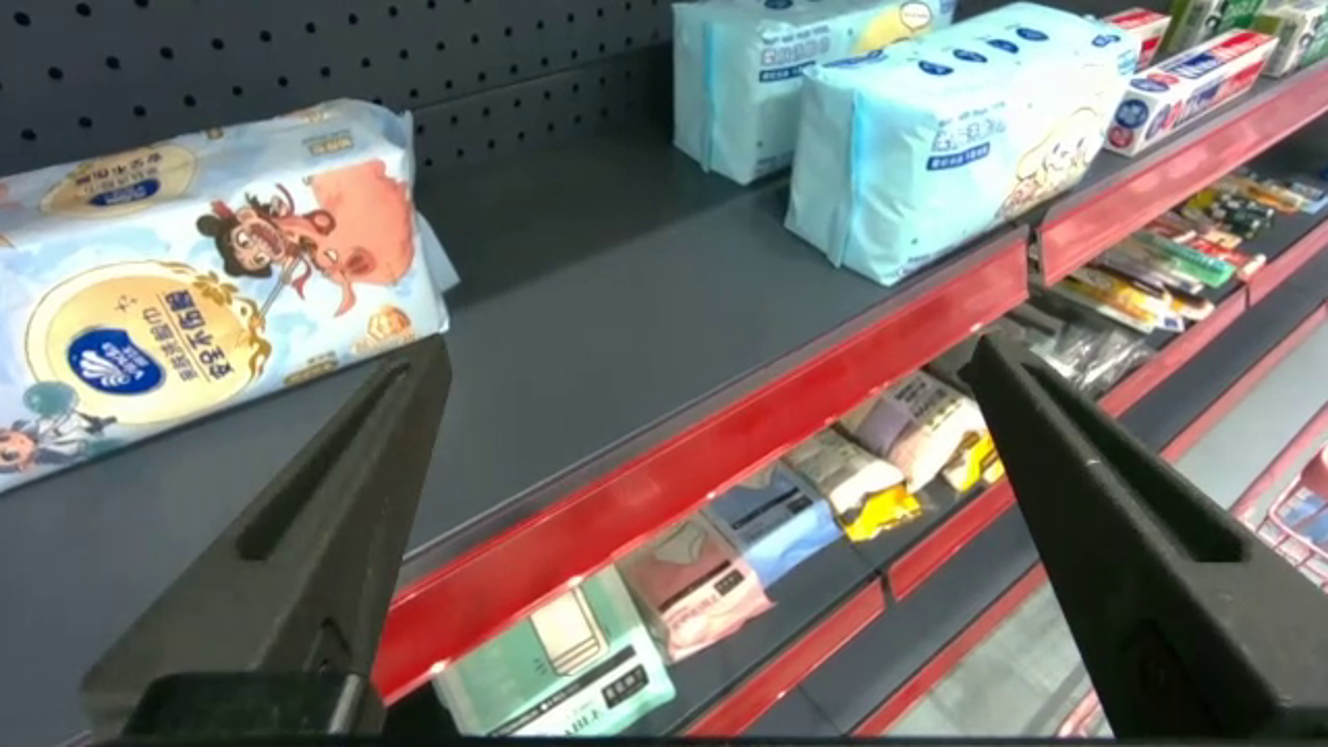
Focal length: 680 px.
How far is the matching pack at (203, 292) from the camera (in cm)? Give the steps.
Actual span ≈ 12.1 cm
Endpoints: (162, 141), (234, 406)
Span in pixels = √((234 - 162)² + (406 - 141)²) = 275 px
Distance from the camera = focal length × actual span / span in pixels = 680 × 12.1 / 275 = 29.9 cm
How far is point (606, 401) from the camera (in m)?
0.33
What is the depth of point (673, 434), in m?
0.32
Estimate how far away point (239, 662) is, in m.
0.07
